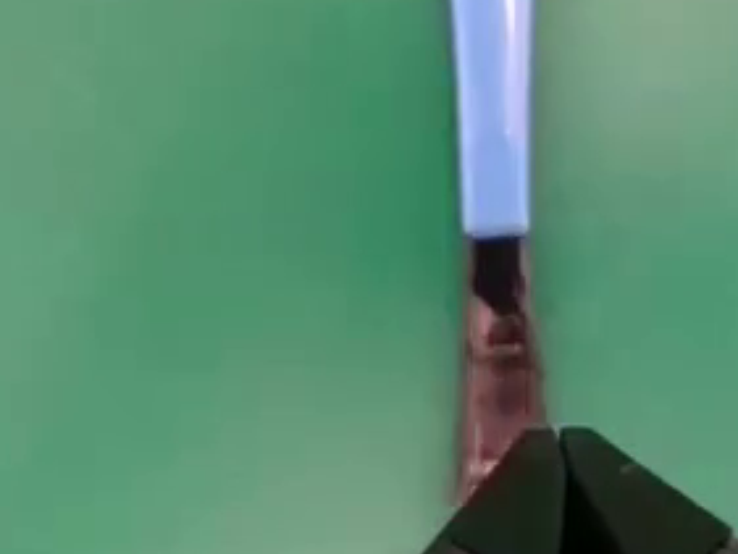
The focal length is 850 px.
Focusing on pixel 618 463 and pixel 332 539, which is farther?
pixel 332 539

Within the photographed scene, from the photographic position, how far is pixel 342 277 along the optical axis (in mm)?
129

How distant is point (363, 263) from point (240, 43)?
35 mm

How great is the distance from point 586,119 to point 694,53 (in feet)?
0.058

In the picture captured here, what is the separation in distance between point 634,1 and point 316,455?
3.27 inches

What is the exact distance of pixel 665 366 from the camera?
12.9cm

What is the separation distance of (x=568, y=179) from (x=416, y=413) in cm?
4.3

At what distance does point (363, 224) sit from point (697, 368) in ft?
0.186

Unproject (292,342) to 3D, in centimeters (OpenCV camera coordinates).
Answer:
(-1.1, 1.0, 13.2)

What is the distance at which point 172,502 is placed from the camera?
0.141 metres

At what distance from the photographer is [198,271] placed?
130 millimetres

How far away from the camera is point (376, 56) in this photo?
0.120m

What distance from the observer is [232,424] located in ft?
0.447

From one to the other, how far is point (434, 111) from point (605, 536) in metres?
0.067

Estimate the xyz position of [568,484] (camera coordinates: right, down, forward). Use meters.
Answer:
(0.020, 0.021, 0.085)

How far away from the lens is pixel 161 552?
14.3 cm

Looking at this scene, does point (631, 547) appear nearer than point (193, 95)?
Yes

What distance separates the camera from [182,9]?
0.120 metres

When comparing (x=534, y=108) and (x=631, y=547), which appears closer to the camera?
(x=631, y=547)

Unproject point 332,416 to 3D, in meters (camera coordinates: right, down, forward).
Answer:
(-0.005, 0.022, 0.135)

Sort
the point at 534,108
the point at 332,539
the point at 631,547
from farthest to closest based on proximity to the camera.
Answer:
the point at 332,539, the point at 534,108, the point at 631,547

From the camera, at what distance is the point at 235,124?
0.406 ft

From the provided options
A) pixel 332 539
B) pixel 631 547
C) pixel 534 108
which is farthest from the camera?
pixel 332 539
